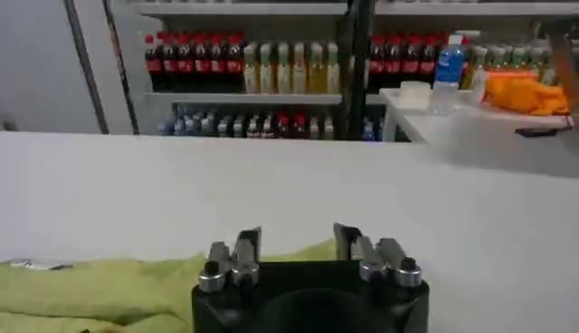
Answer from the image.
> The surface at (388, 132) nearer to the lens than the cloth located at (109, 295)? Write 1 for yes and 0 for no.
0
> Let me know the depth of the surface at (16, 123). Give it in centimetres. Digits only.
209.6
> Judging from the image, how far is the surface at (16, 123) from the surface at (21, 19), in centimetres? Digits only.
71.8
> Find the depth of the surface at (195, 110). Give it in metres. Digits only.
1.593
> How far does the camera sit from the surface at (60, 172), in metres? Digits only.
0.517
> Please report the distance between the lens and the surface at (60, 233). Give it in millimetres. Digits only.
369
